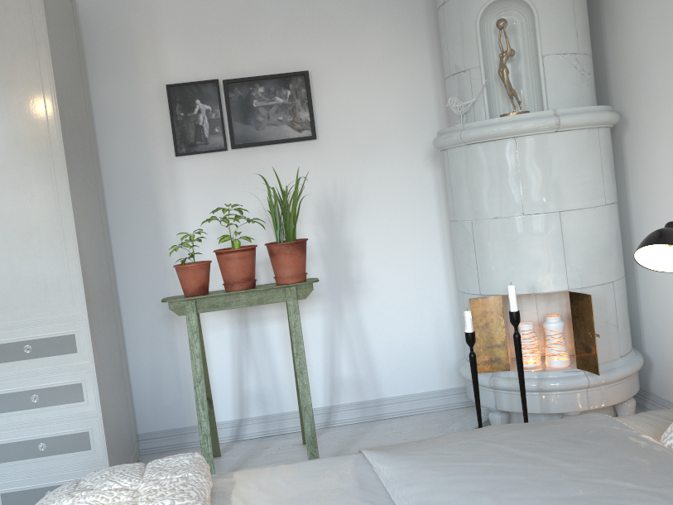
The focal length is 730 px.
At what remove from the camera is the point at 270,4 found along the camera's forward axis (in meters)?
3.51

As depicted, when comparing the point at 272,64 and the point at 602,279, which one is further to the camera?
the point at 272,64

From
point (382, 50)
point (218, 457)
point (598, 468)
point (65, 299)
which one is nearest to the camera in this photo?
point (598, 468)

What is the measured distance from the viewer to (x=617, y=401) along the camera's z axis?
9.89 feet

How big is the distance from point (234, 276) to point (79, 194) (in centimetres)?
71

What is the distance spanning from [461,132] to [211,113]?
4.01 ft

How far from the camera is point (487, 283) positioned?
3.07m

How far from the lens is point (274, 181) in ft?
11.7

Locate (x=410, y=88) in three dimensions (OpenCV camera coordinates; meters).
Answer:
(0.36, -0.81, 3.61)

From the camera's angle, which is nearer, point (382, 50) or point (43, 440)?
point (43, 440)

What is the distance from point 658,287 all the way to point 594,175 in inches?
22.7

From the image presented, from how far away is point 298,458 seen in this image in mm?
3224

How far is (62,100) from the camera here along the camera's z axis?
281 cm

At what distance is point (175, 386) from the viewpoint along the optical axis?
11.7 feet

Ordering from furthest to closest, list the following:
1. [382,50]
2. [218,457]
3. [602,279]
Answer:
[382,50] → [218,457] → [602,279]

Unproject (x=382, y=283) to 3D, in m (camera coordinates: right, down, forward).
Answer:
(0.23, 0.15, 3.66)

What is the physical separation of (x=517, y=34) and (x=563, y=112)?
41 cm

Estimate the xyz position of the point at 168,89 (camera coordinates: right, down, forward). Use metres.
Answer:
(-0.80, -0.77, 3.45)

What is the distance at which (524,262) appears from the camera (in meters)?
2.97

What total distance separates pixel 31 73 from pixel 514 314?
2.01 meters

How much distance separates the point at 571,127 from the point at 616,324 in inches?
32.2

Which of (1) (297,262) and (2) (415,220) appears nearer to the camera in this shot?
(1) (297,262)

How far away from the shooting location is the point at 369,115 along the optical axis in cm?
360
